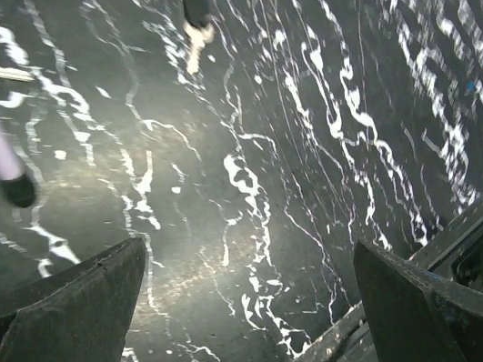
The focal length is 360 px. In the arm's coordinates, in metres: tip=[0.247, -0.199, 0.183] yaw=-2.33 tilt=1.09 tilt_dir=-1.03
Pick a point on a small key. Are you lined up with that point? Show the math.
Small key: pixel (198, 26)
Going straight down, the gripper lands at: (157, 251)
Offset right in the picture ≈ 0.023 m
Offset up in the picture ≈ 0.202 m
Picture right, in the arm's axes = (cos(yaw), sin(yaw)) = (cos(-2.33), sin(-2.33)) = (-0.688, -0.725)
Picture up, in the arm's axes = (-sin(yaw), cos(yaw)) = (0.725, -0.688)
Move = offset right * picture right + offset up * picture up = 0.023 * (-0.688, -0.725) + 0.202 * (0.725, -0.688) = (0.131, -0.156) m
Target = tip + move = (0.247, -0.199) + (0.131, -0.156) = (0.378, -0.355) m
Length of the move = sqrt(0.131^2 + (-0.156)^2) = 0.204 m
Lined up (within 0.02 m)? 0.204 >= 0.02, so no
